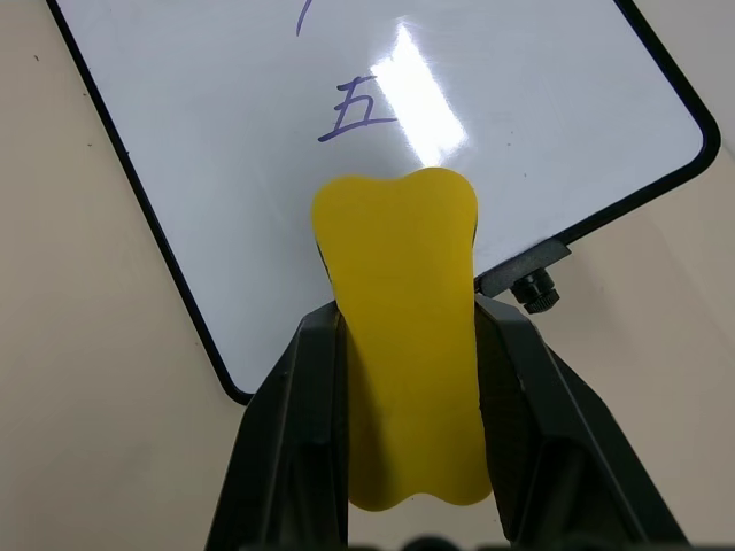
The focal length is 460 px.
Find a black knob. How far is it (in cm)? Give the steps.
Position in the image: (534, 292)
Edge pixels: (526, 275), (545, 311)
Apparent size = √((545 - 526)² + (311 - 275)²) = 41 px
True size ≈ 1.4 cm
Distance = focal length × true size / apparent size = 460 × 1.4 / 41 = 15.7 cm
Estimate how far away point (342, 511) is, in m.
0.066
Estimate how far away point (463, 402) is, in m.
0.084
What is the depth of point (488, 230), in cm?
16.7
